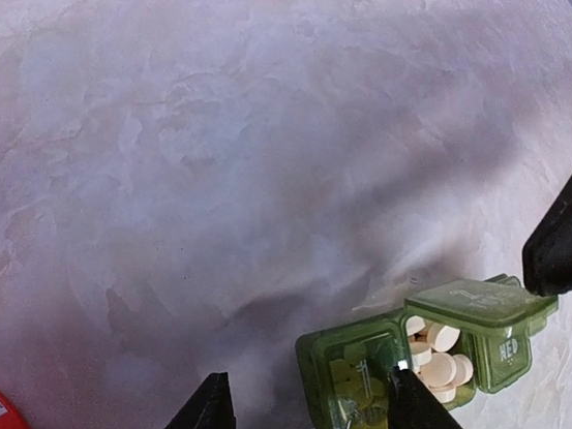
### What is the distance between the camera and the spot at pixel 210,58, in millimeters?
About 136 mm.

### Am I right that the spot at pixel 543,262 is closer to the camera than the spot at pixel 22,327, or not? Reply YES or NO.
YES.

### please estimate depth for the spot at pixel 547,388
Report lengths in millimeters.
About 140 mm.

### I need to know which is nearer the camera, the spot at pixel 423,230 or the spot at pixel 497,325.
The spot at pixel 497,325.

